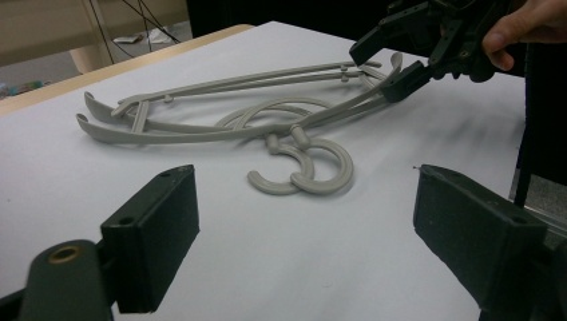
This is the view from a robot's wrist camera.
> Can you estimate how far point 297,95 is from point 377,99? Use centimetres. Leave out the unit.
10.3
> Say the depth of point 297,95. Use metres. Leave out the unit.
0.389
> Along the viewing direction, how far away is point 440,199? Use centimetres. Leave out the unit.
8.7
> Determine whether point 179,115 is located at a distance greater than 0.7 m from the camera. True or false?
false
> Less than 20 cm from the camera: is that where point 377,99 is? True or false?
false
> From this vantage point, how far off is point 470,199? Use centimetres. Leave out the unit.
7.5
